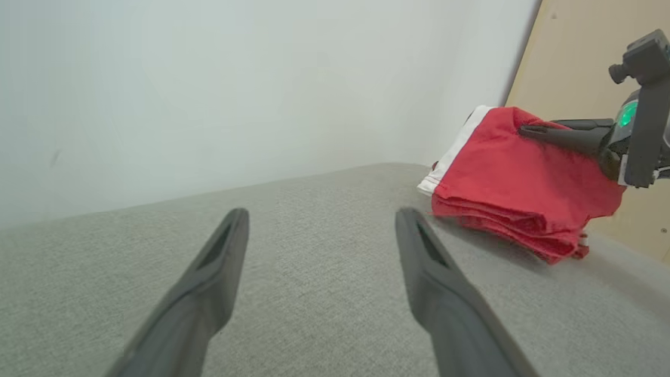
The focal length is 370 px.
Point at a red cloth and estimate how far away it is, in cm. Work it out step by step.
Position in the image: (523, 188)
Opposite edges: (461, 148), (582, 231)
Size in pixels = √((582 - 461)² + (231 - 148)²) = 147 px
Real size ≈ 13.2 cm
Depth = focal length · real size / size in pixels = 370 · 13.2 / 147 = 33.2 cm
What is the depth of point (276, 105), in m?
0.55
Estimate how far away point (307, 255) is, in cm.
27.3
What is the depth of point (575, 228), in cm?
31.6
